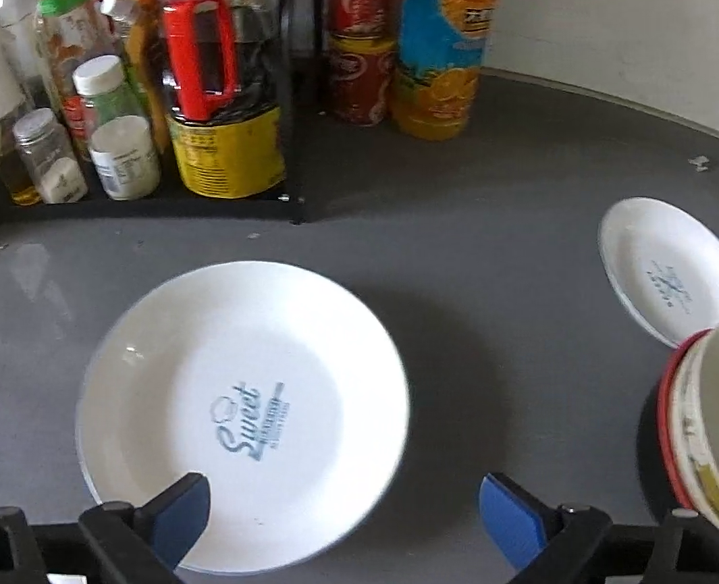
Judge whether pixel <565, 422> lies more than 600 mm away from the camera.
No
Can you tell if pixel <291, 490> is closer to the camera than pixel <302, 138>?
Yes
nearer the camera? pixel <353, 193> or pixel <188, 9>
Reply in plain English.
Between pixel <353, 193> and pixel <188, 9>, the one that comes first in depth is pixel <188, 9>.
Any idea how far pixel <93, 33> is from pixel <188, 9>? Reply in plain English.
The segment joining pixel <93, 33> and pixel <188, 9> has a length of 133 mm.
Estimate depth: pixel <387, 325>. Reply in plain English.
The estimated depth of pixel <387, 325> from the camera is 375 mm.
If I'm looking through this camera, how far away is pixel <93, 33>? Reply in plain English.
The camera sees pixel <93, 33> at a depth of 339 mm.
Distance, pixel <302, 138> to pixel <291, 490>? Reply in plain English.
Going straight from pixel <302, 138> to pixel <291, 490> covers 349 mm.
